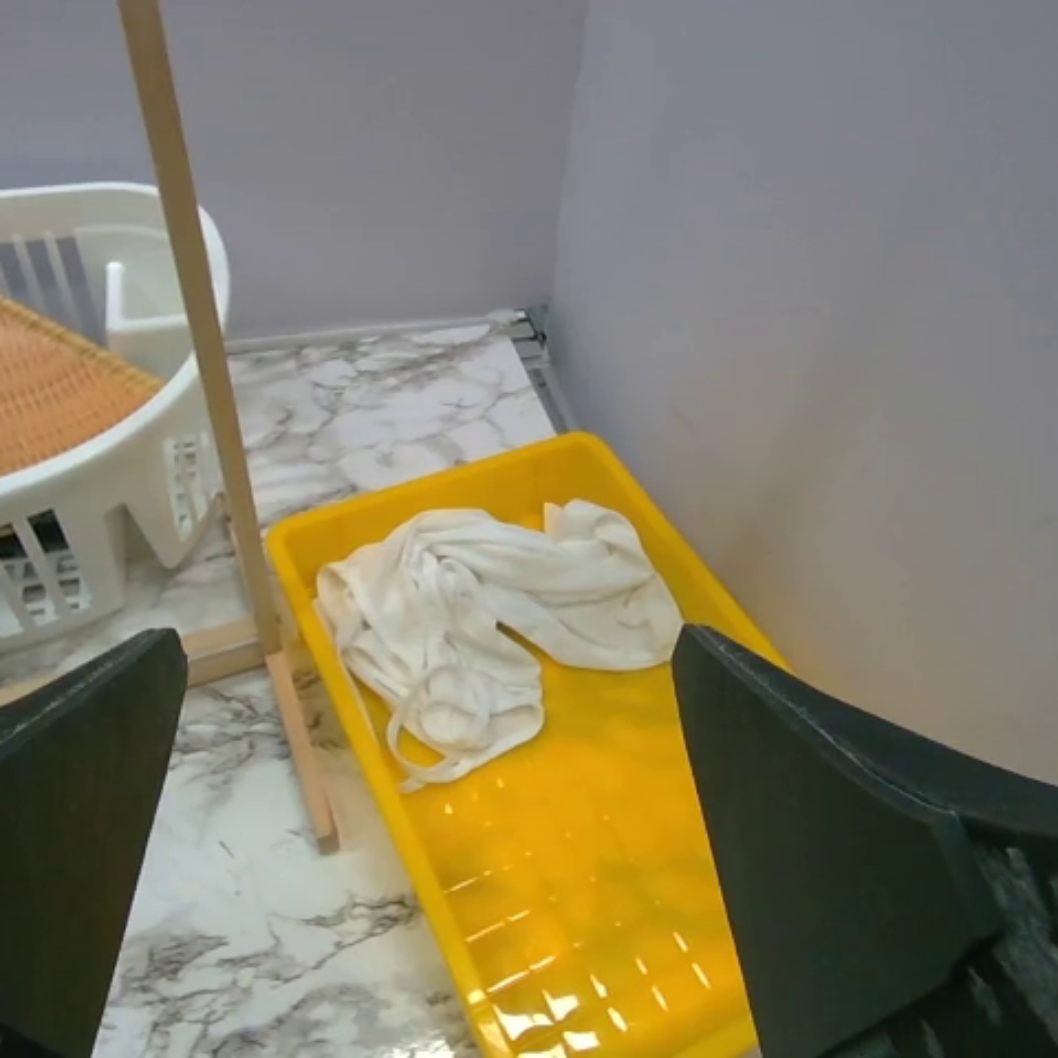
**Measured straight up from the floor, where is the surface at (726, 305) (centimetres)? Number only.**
17.4

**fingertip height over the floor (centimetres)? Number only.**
35.5

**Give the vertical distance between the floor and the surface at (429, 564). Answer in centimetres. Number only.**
3.8

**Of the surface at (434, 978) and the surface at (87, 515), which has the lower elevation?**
surface at (434, 978)

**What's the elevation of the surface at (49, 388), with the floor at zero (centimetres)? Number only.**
7.2

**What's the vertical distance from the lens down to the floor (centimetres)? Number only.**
47.9

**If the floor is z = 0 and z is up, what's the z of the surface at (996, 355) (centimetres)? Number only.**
27.1

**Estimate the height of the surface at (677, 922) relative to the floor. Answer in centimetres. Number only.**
0.0

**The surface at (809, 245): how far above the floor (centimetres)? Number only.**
24.5

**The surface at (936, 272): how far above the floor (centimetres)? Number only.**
28.0

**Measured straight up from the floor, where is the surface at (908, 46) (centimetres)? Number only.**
34.9

